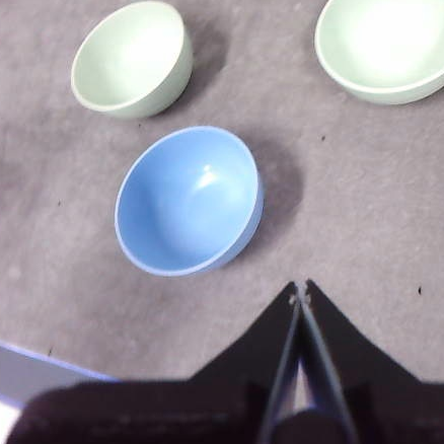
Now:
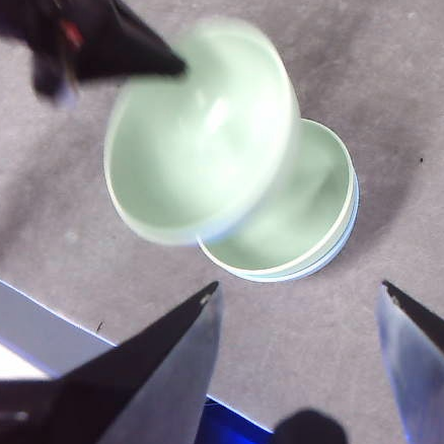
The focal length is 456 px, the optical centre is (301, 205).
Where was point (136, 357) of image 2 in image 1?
on the gripper
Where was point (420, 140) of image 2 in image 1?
[320, 120]
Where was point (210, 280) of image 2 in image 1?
[146, 288]
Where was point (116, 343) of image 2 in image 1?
[69, 363]
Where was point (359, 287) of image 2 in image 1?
[281, 266]
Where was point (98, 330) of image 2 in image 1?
[50, 354]
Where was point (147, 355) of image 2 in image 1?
on the gripper
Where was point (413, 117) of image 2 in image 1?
[311, 99]
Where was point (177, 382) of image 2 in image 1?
on the gripper
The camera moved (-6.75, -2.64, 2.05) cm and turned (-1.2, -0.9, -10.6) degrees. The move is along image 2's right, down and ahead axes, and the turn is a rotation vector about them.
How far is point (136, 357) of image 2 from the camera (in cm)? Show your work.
Same point in image 1: it moves with the camera, so can't triangulate
Depth by eye ≈ 8.6 cm
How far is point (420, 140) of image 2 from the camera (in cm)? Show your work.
Same point in image 1: (320, 120)
Lens distortion: small
Corrected for the turn = (320, 120) rotated by (1.2, 0.9, 10.6) degrees = (344, 116)
Disparity in x = 344 - 420 = -76 px
Pixels from centre = 344 - 301 = 43 px
Depth = (focal length * move right - pixels from centre * move ahead) / disparity = (456 * (-6.75) - 43 * 2.05) / (-76) = (-3078 - 88.15) / (-76) = -3166.15 / (-76) = 41.7 cm
